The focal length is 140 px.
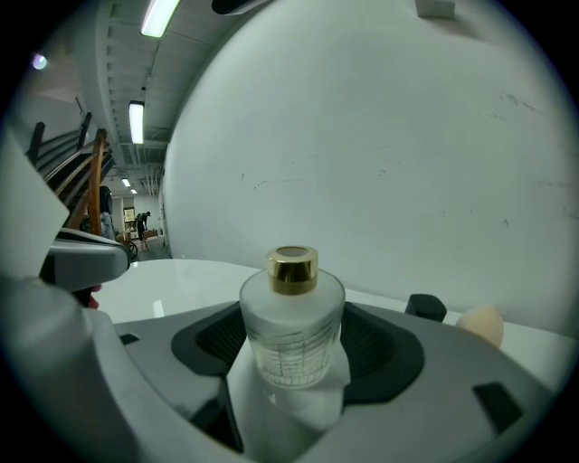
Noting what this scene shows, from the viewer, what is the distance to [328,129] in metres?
0.19

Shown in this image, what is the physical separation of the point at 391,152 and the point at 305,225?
17.8 centimetres

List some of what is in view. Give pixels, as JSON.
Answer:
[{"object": "small container", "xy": [291, 330]}]

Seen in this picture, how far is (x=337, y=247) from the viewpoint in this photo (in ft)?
0.70

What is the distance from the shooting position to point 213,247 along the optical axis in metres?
0.54

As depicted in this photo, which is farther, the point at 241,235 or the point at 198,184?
the point at 198,184

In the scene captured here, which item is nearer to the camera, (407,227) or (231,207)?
(407,227)

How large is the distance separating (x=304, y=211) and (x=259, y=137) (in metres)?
0.22

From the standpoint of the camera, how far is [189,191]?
67.6cm

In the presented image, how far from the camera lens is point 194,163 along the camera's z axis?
604mm

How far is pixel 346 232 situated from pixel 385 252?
2.53 inches

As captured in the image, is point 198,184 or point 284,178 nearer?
point 284,178

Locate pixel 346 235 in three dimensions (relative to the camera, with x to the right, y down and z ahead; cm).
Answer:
(8.3, 0.4, 20.4)

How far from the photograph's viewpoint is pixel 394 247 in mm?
163

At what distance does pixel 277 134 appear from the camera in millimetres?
254

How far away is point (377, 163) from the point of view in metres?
0.16

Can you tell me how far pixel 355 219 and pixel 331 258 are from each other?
76 millimetres

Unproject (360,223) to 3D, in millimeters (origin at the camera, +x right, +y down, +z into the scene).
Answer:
(100, -14, 189)
